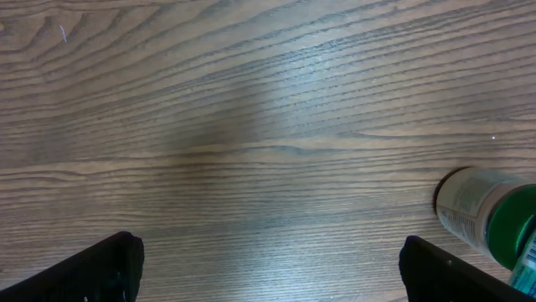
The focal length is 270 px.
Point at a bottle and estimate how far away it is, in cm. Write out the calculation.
Pixel: (484, 198)
Endpoints: (467, 242), (504, 175)
Apparent size = √((504 − 467)² + (242 − 175)²) = 77 px
True size ≈ 6.0 cm
Distance from the camera = focal length × true size ÷ apparent size = 270 × 6.0 ÷ 77 = 21.0 cm
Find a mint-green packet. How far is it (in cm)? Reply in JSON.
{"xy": [522, 281], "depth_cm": 16.6}
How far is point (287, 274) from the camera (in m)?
0.263
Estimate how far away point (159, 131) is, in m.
0.238
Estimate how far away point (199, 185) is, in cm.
24.7
